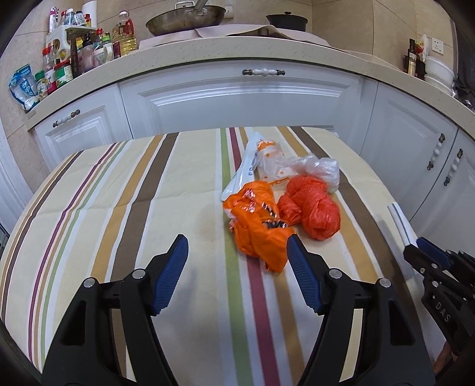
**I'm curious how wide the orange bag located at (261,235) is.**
4.7 centimeters

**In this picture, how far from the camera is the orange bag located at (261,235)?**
13.7 centimeters

